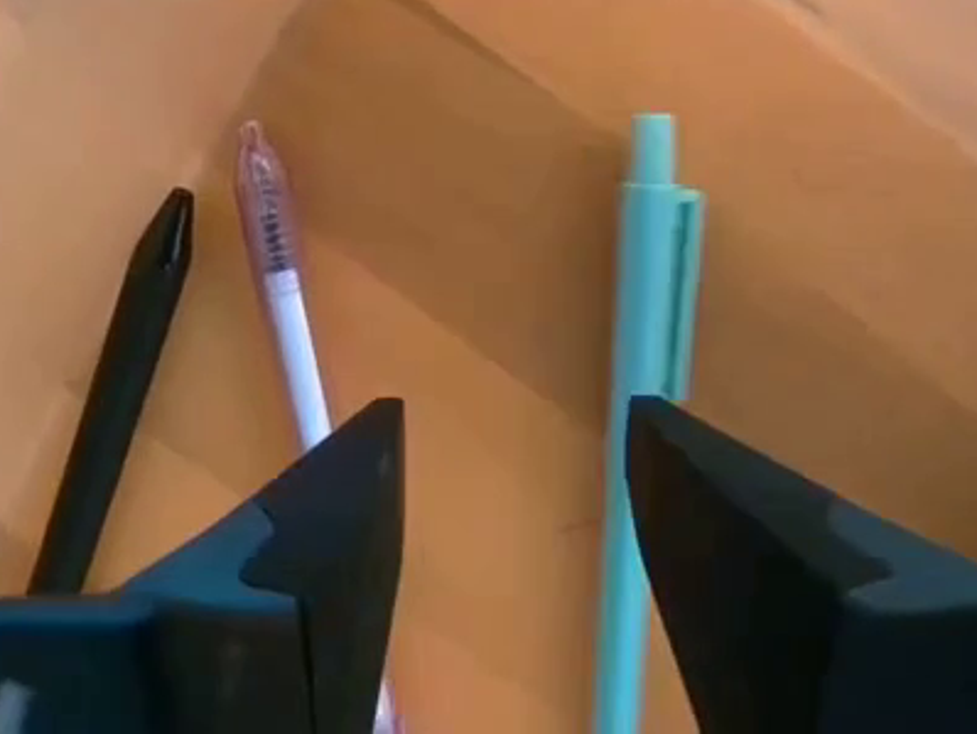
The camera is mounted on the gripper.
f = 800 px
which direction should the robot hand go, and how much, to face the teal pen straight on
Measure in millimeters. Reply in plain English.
You'd go 25 mm right and 22 mm up.
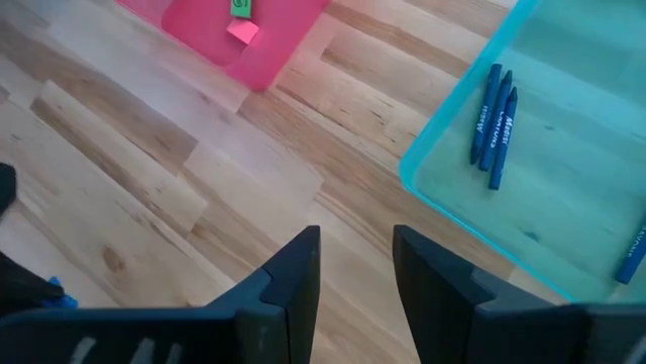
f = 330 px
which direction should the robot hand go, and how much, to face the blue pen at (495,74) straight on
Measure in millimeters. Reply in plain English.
You'd go 131 mm right and 45 mm up.
